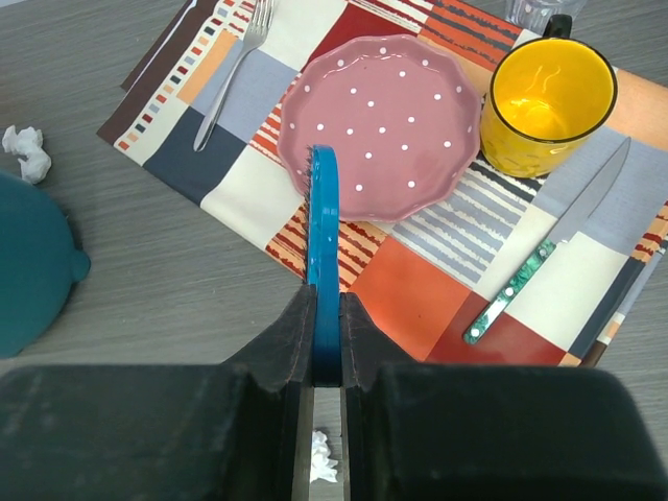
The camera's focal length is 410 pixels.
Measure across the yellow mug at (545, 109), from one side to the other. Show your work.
True span ≈ 8.9 cm
Opposite edges: (499, 63), (581, 145)
Apparent span = √((581 - 499)² + (145 - 63)²) = 116 px
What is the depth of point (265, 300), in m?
0.405
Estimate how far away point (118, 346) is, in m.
0.427
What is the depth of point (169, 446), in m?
0.031
